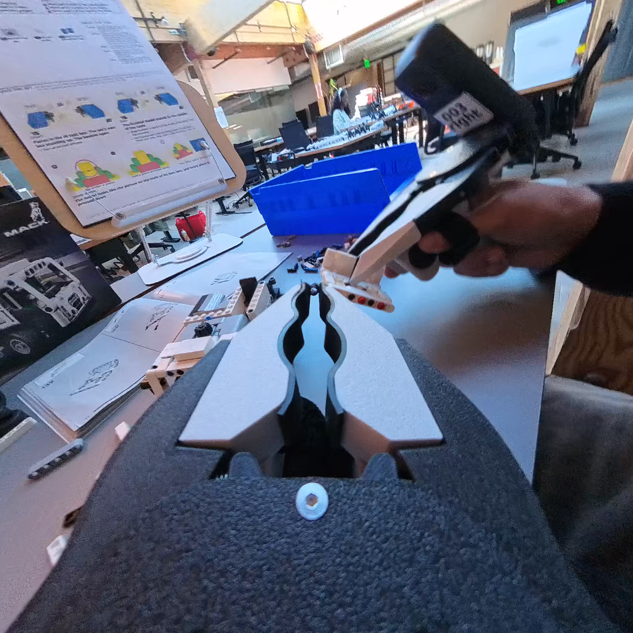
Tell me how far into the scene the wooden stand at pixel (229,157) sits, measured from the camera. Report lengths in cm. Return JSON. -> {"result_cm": 55.4}
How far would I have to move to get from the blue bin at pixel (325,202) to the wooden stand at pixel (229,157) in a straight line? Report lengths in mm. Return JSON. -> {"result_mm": 248}
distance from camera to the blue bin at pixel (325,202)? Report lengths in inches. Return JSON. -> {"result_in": 18.6}
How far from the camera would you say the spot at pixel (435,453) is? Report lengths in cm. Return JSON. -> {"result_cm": 6.2}
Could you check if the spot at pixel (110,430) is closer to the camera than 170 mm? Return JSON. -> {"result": false}
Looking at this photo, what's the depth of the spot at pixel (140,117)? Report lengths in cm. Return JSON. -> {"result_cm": 48.8}
